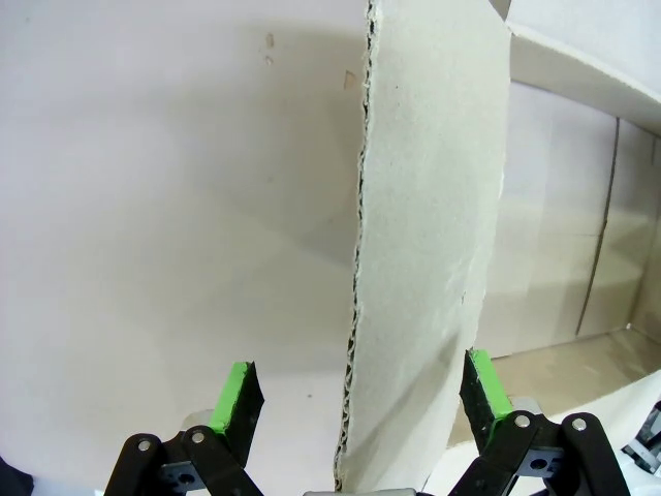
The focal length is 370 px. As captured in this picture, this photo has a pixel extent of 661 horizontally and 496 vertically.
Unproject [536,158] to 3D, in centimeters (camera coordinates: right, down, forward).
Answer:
(17.2, -7.8, 26.0)

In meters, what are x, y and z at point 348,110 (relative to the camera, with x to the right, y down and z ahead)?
(0.020, -0.108, 0.263)

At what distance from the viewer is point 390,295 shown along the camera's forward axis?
0.373ft

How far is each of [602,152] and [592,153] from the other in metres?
0.018

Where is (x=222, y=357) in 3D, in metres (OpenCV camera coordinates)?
(-0.077, 0.078, 0.275)

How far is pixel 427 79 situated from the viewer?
0.104 m

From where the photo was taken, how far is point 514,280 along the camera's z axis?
286mm

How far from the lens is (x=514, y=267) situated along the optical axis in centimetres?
28.3

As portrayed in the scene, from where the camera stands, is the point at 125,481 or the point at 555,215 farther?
the point at 555,215

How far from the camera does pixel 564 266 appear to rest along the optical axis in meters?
0.296

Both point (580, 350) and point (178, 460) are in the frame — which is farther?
point (580, 350)

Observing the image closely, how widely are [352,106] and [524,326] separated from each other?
24.1 centimetres

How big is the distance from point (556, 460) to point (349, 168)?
0.233 meters

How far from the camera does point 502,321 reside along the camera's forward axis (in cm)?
29.5

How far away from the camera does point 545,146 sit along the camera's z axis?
0.259m

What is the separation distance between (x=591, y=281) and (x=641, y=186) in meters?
0.130

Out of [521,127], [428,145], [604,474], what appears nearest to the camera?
[604,474]

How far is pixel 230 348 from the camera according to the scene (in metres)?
0.275

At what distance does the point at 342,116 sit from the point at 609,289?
34.1cm

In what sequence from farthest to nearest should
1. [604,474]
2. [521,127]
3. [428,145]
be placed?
1. [521,127]
2. [428,145]
3. [604,474]

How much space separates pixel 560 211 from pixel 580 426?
9.84 inches

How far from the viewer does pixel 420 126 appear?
0.107 meters

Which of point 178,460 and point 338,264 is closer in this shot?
point 178,460
